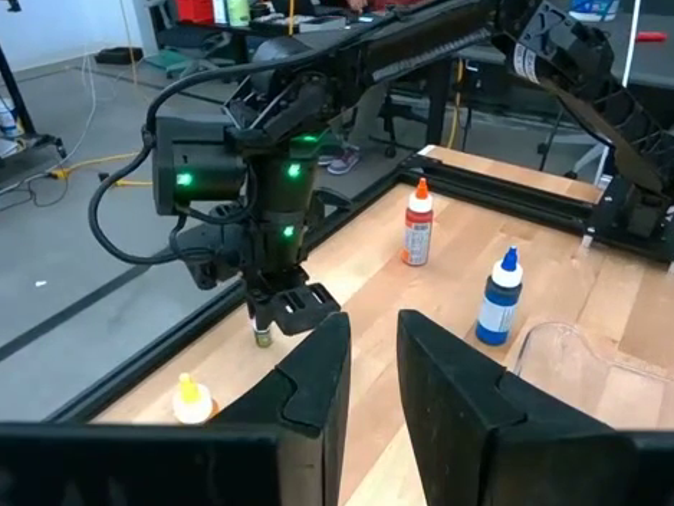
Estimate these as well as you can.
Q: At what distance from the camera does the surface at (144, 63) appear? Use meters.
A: 4.68
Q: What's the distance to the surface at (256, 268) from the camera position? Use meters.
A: 0.41
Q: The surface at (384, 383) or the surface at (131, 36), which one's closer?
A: surface at (384, 383)
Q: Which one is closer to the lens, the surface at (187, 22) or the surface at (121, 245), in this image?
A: surface at (121, 245)
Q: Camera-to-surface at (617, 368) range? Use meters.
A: 0.51
